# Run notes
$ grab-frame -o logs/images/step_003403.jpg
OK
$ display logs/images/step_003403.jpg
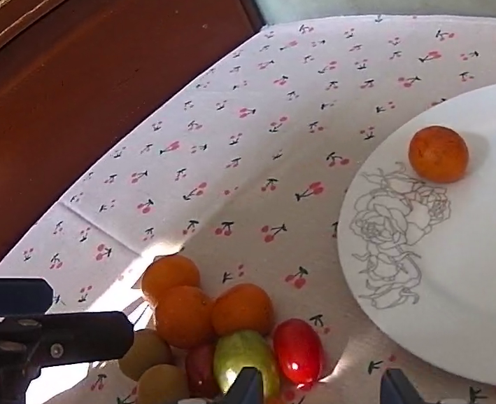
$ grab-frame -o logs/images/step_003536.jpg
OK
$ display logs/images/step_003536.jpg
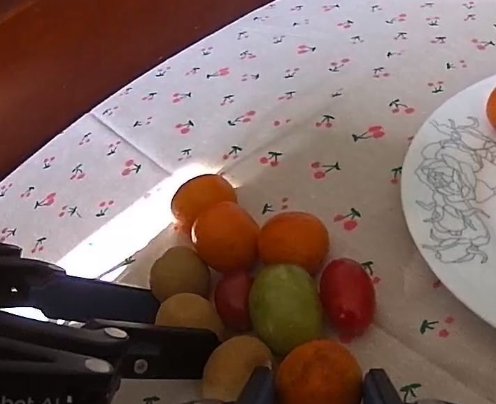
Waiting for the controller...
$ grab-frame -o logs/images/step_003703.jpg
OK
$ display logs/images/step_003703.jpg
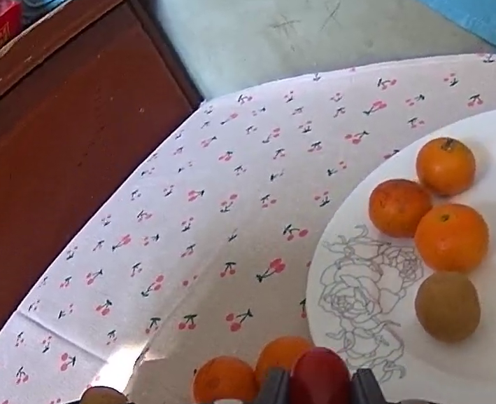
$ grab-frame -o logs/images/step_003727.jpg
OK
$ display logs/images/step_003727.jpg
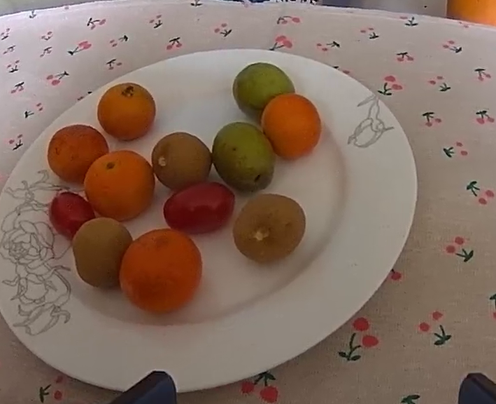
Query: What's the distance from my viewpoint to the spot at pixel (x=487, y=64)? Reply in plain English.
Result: Close to 290 mm.
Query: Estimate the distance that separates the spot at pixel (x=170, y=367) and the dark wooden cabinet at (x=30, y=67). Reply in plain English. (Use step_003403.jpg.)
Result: About 307 mm, straight-line.
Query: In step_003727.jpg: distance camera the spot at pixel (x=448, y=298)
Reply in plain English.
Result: Roughly 195 mm from the viewpoint.
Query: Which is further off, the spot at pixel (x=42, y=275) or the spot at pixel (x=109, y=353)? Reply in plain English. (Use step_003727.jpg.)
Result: The spot at pixel (x=42, y=275), it's more distant.
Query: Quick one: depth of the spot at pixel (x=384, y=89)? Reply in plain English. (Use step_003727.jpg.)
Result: 285 mm, roughly.
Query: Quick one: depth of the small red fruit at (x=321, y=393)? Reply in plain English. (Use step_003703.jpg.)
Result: Depth: 126 mm.
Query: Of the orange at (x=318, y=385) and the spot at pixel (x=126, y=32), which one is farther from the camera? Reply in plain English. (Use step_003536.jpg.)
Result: The spot at pixel (x=126, y=32) is deeper.
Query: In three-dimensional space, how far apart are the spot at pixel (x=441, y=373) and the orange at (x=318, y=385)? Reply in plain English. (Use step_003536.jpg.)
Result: I'd say 57 mm.
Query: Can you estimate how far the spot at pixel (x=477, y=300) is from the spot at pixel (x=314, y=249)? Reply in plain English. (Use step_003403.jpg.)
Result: Roughly 94 mm.
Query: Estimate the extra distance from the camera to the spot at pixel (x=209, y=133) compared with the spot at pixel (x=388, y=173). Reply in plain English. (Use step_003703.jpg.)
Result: Close to 191 mm.
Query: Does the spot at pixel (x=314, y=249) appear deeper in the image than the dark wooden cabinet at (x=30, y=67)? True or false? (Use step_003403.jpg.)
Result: false
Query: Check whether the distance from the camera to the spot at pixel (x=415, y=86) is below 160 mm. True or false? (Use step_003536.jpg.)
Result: false
